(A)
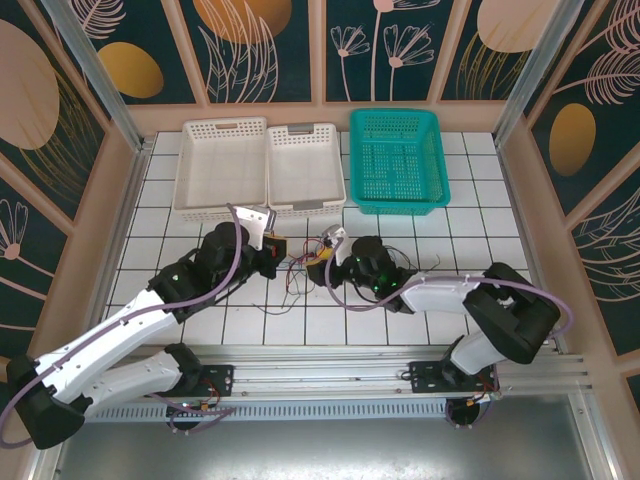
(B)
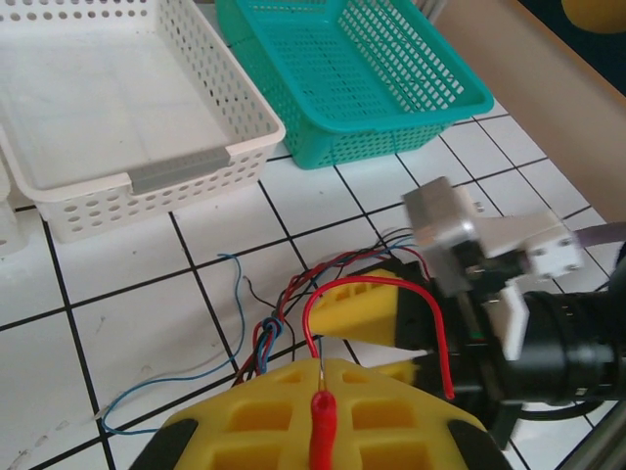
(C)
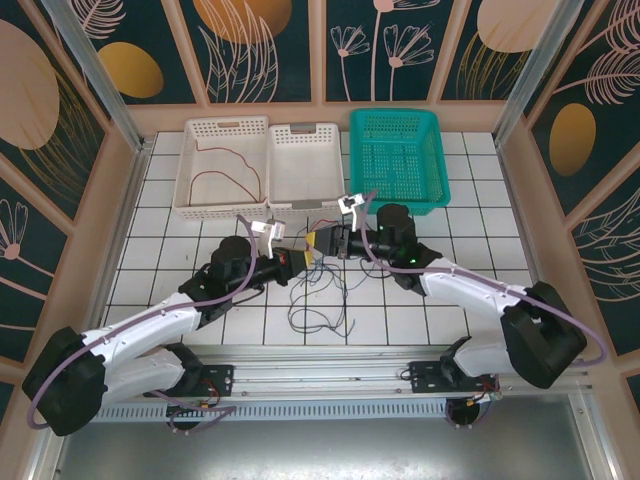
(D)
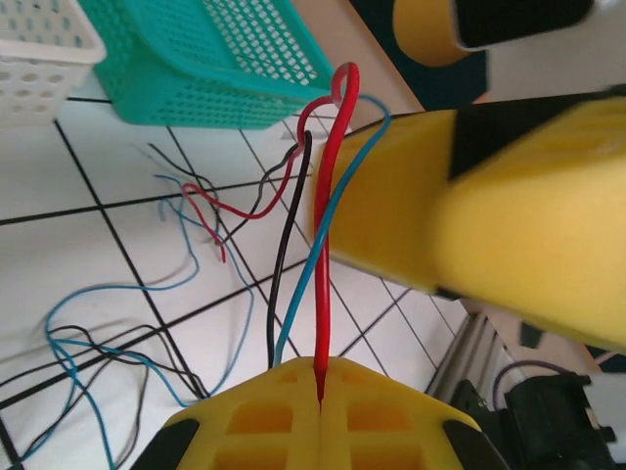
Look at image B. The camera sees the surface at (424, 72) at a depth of 51.3 cm.
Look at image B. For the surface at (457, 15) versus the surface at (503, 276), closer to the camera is the surface at (503, 276).
